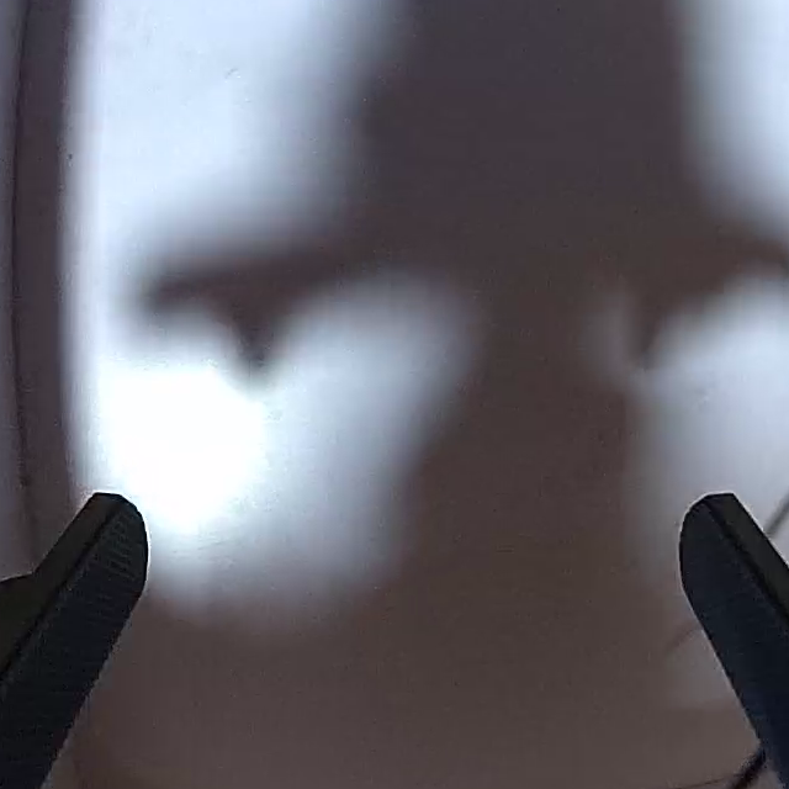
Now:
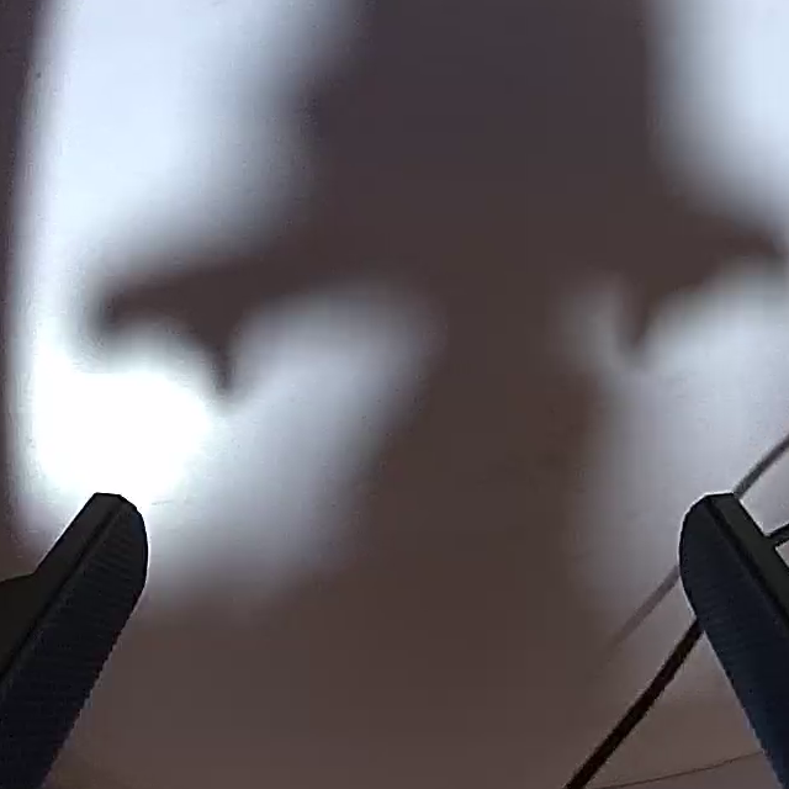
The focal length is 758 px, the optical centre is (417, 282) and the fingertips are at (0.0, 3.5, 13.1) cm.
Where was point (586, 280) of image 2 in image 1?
[598, 292]
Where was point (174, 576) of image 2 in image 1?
[228, 588]
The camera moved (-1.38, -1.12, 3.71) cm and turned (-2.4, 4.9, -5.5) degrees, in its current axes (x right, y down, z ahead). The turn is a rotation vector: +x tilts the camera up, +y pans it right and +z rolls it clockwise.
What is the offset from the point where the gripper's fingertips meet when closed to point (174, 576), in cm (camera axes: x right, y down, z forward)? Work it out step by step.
Match in image 1: (228, 588)
Lens distortion: too large to triangulate
Estimated depth: about 15.4 cm
Right of the camera: about -5.4 cm
Down from the camera: about 6.6 cm
From the fingertips = (right, down, depth) - fingertips = (-5.4, 6.6, 15.4) - (0.0, 3.5, 13.1) = (-5.4, 3.1, 2.3) cm
Between the fingers? no
